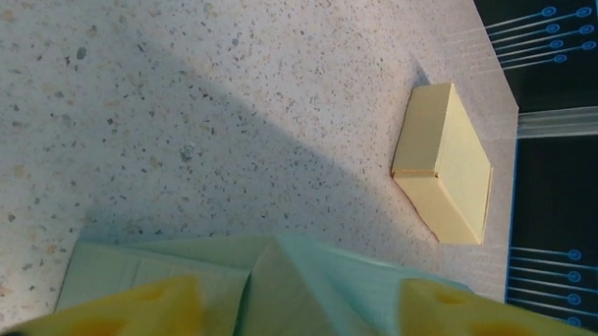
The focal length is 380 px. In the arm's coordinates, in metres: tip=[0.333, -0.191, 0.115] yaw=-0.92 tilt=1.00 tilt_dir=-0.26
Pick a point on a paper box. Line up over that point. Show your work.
Paper box: at (303, 315)
Spot straight below the gripper: (297, 296)
Error right in the image ≈ -0.010 m
Error up in the image ≈ 0.000 m
Image right, in the arm's axes = (cos(yaw), sin(yaw)) = (cos(-0.92), sin(-0.92)) = (0.606, -0.796)
Image up, in the arm's axes = (-sin(yaw), cos(yaw)) = (0.796, 0.606)
Move = error right · image right + error up · image up = -0.010 · (0.606, -0.796) + 0.000 · (0.796, 0.606) = (-0.006, 0.008) m
New position = tip + move = (0.333, -0.191) + (-0.006, 0.008) = (0.327, -0.183) m
Length of the move = √((-0.006)² + 0.008²) = 0.010 m
Lined up before moving (within 0.02 m)? 0.010 < 0.02, so yes
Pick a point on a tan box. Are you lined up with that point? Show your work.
Tan box: at (444, 163)
Spot straight below the gripper: (297, 296)
Error right in the image ≈ 0.271 m
Error up in the image ≈ 0.047 m
Image right, in the arm's axes = (cos(yaw), sin(yaw)) = (cos(-0.92), sin(-0.92)) = (0.606, -0.796)
Image up, in the arm's axes = (-sin(yaw), cos(yaw)) = (0.796, 0.606)
Move = error right · image right + error up · image up = 0.271 · (0.606, -0.796) + 0.047 · (0.796, 0.606) = (0.202, -0.187) m
New position = tip + move = (0.333, -0.191) + (0.202, -0.187) = (0.535, -0.378) m
Length of the move = √(0.202² + (-0.187)²) = 0.275 m
Lined up (within 0.02 m)? 0.275 ≥ 0.02, so no
